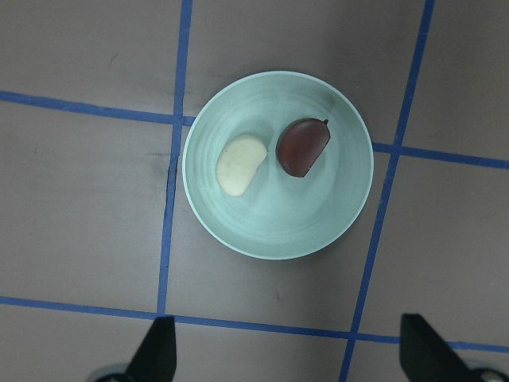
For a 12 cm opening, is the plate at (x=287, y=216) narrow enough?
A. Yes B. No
B.
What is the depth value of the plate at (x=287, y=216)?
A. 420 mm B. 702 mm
A.
